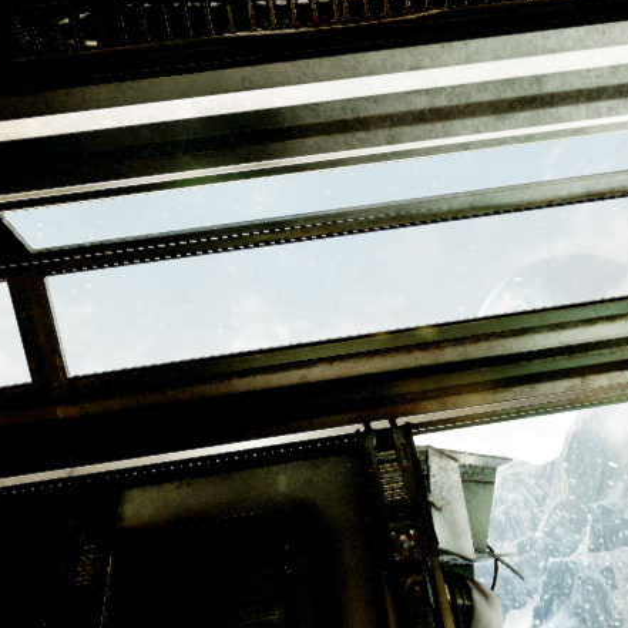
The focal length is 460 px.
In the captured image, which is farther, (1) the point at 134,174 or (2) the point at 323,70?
(1) the point at 134,174

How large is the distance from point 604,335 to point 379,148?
175 cm

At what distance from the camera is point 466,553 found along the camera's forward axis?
2.68 metres

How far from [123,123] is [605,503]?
55.4 meters

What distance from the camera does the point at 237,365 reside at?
8.69 ft

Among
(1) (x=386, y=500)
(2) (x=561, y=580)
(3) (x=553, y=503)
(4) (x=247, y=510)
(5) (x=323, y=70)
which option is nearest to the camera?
(5) (x=323, y=70)

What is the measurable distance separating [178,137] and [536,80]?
1.59m

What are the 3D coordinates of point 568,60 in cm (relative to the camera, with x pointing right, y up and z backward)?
(110, 109, -185)

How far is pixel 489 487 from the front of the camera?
3395 mm

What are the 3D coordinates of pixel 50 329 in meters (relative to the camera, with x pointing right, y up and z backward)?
(-1.44, -0.08, -2.61)

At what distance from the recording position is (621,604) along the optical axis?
1407 inches

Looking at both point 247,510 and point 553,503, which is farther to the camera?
point 553,503

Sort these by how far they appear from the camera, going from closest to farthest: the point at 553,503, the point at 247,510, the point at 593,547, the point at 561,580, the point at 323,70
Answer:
the point at 323,70, the point at 247,510, the point at 561,580, the point at 593,547, the point at 553,503

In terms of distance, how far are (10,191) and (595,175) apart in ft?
9.72

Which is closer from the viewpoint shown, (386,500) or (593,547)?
(386,500)

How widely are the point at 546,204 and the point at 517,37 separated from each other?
1.00 m

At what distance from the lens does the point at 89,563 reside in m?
2.55

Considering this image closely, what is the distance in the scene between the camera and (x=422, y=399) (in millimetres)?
2683

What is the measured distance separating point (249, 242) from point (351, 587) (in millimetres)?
1849

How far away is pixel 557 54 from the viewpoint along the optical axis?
6.00 ft

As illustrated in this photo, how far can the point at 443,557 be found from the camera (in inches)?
102

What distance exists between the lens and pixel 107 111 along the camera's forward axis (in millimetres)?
1887

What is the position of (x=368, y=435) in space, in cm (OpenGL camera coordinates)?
(32, -68, -260)
